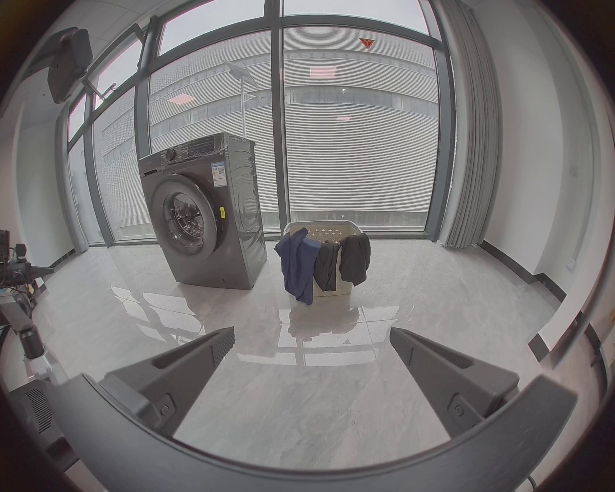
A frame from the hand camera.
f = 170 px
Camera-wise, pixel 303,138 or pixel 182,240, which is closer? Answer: Pixel 182,240
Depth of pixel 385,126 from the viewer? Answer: 115.3 centimeters
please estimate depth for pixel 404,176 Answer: 134.0 centimeters
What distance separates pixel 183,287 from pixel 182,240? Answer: 35.9 centimeters
